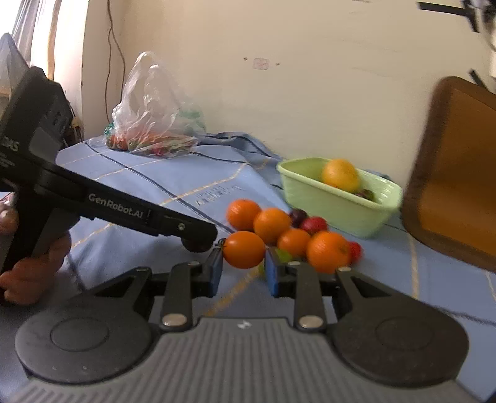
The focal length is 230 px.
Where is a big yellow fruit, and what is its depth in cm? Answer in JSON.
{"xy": [340, 174], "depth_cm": 34.7}
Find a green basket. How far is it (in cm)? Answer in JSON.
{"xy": [353, 214], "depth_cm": 25.2}
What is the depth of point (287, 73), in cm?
41.6
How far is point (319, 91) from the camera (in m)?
0.398
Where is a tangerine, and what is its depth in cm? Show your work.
Location: (243, 251)
Edge pixels: (243, 231), (243, 268)
Size in pixels = 268 - 231 = 37 px
Real size ≈ 2.4 cm
Depth = focal length · real size / size in pixels = 230 · 2.4 / 37 = 14.9 cm
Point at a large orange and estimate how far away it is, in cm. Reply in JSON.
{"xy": [328, 249], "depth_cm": 19.2}
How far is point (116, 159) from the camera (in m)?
0.438
